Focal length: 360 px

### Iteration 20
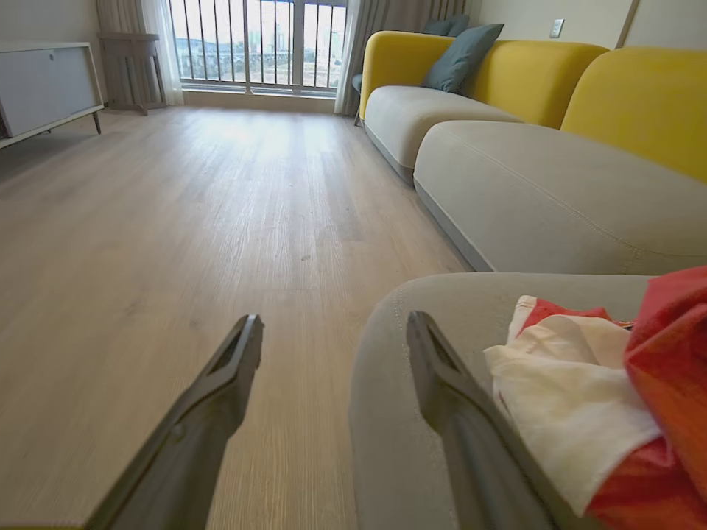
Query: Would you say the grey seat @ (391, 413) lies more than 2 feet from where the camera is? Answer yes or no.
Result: No.
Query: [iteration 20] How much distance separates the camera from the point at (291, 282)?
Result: 3.3 feet.
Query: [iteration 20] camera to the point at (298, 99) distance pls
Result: 11.0 feet.

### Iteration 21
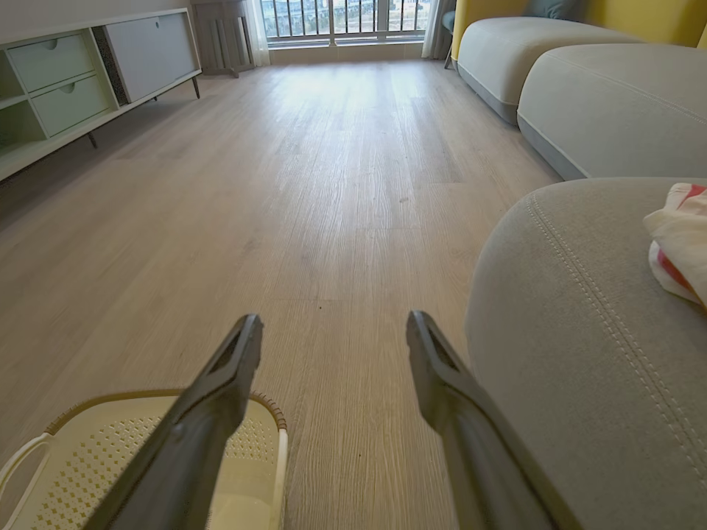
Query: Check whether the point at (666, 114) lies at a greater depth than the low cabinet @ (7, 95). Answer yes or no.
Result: No.
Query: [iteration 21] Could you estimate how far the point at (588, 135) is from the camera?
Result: 3.3 feet.
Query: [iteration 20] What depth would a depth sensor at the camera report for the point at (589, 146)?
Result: 3.6 feet.
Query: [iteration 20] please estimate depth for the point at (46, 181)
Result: 4.9 feet.
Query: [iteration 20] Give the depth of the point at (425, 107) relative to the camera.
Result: 5.5 feet.
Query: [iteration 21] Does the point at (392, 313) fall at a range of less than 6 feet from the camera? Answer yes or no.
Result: Yes.
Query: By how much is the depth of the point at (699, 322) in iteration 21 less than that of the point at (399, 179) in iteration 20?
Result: 5.2 feet.
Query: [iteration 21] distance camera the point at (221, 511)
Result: 1.5 feet.
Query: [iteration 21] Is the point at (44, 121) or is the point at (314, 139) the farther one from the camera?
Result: The point at (314, 139).
